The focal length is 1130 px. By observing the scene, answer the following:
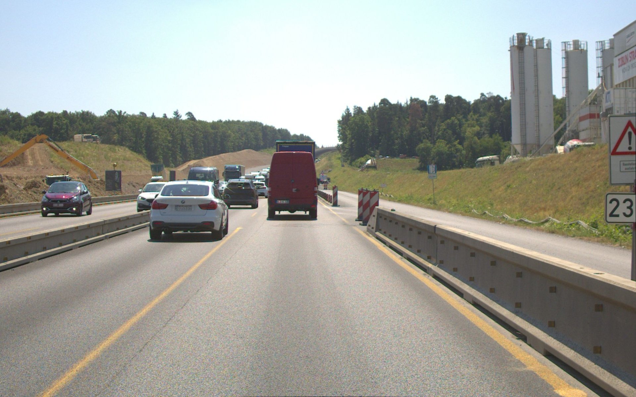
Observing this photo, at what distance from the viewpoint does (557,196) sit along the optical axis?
2136 inches

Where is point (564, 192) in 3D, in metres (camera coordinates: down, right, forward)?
(-0.11, 11.91, 54.32)

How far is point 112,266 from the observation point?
19434 millimetres

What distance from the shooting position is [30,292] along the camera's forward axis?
49.6ft

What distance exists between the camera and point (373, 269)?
19268mm

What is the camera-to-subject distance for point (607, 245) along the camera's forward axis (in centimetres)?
2664

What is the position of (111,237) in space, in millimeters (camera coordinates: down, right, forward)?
(1061, -5066, 28065)

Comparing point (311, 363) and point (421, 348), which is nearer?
point (311, 363)

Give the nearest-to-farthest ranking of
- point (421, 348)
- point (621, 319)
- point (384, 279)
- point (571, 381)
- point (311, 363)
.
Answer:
1. point (621, 319)
2. point (571, 381)
3. point (311, 363)
4. point (421, 348)
5. point (384, 279)

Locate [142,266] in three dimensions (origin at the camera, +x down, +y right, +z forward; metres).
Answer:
(1.24, -2.99, 19.61)

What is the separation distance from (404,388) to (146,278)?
9752mm

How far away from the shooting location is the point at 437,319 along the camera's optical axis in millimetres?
12399

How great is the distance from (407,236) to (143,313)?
1264 centimetres

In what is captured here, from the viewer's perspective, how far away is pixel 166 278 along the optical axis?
17464 millimetres

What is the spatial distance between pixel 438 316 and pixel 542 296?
7.14 ft

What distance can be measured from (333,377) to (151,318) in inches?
164

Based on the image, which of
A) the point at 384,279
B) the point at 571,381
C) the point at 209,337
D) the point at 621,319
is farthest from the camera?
the point at 384,279

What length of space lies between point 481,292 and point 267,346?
173 inches

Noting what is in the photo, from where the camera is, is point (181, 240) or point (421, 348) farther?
point (181, 240)

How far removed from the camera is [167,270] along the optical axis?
18820 millimetres

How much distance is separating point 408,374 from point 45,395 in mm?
2715

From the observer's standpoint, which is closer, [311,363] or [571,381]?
[571,381]

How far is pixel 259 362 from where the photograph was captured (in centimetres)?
947
